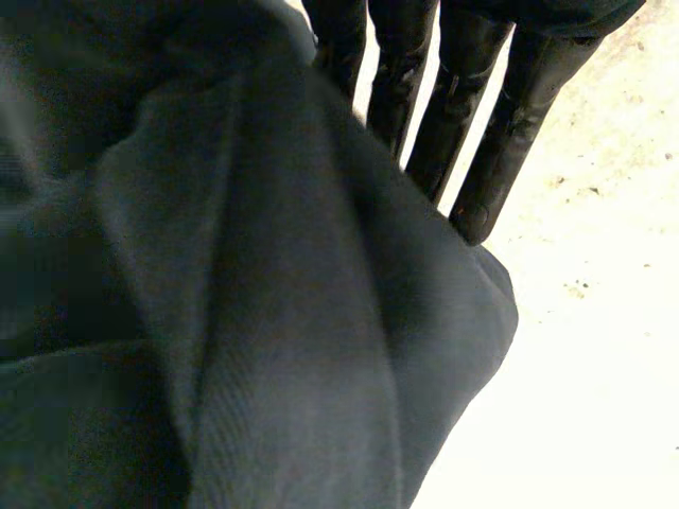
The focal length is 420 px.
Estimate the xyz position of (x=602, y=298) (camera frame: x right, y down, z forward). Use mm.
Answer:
(321, 57, 500)

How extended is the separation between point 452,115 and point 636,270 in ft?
1.583

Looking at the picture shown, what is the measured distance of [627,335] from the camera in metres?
0.485

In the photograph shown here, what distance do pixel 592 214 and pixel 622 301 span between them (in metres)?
0.109

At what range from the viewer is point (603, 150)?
1.658 ft

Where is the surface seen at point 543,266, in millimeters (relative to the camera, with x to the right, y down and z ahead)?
(268, 20, 536)

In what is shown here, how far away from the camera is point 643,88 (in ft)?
1.597

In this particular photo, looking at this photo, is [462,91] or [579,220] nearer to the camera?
[462,91]

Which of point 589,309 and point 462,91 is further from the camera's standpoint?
point 589,309

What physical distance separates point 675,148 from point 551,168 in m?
0.126

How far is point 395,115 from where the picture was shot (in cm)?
13.3

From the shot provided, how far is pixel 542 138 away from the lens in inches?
21.33

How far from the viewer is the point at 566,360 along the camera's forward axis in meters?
0.517

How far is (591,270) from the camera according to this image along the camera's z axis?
1.663 ft

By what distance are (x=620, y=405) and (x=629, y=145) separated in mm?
307

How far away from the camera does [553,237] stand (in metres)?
0.531
